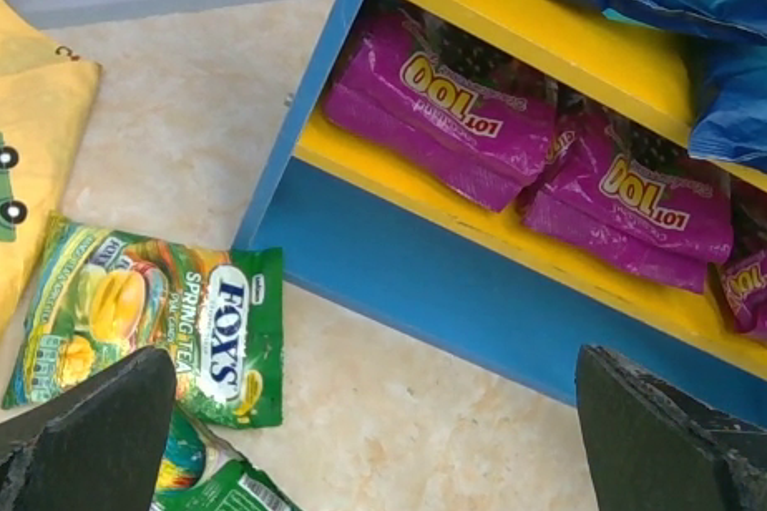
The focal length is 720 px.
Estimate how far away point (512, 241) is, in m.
0.458
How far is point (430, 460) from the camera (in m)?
0.523
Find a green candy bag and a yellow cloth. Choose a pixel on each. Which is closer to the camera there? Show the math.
Green candy bag: at (135, 289), depth ≈ 46.7 cm
Yellow cloth: at (27, 93), depth ≈ 53.1 cm
Depths: 46.7 < 53.1
Closer to the camera: green candy bag
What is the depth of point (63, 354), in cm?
43.7
